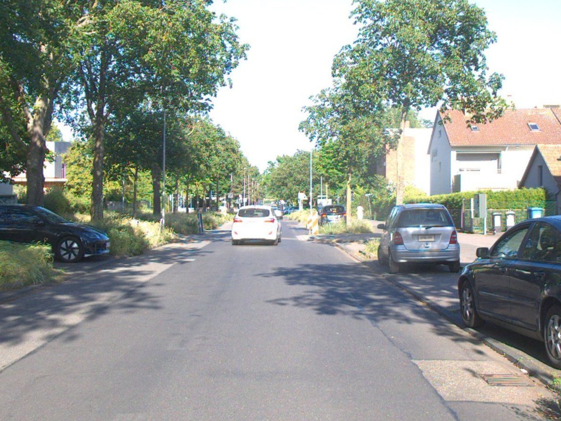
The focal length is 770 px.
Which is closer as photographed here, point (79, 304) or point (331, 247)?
point (79, 304)

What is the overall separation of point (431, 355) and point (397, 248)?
31.6 ft

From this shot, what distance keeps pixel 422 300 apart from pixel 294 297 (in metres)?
2.23

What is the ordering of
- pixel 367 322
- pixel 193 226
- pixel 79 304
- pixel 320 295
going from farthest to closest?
pixel 193 226 → pixel 320 295 → pixel 79 304 → pixel 367 322

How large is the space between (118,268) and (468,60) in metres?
12.1

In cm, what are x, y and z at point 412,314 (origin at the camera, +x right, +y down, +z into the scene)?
(193, 145, 1118)

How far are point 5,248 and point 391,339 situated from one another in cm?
1045

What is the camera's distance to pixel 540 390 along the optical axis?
6.91m

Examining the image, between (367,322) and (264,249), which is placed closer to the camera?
(367,322)

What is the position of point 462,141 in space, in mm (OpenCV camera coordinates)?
(14599, -5269, 61162)

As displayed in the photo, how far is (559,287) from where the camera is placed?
7.50m

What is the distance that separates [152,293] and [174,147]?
97.4 ft

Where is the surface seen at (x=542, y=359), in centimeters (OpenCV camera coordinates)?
(274, 148, 801)

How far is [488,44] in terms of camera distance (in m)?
24.2

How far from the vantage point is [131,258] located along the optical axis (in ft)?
76.5

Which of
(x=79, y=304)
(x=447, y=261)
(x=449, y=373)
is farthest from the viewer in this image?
(x=447, y=261)

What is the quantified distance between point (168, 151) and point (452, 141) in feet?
93.1

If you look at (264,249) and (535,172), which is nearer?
(264,249)

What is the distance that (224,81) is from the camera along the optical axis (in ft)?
110

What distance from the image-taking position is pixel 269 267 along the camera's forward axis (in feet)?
61.9

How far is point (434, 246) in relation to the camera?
17.8m

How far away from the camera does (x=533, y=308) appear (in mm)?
8282

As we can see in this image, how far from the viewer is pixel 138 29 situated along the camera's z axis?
21415 mm
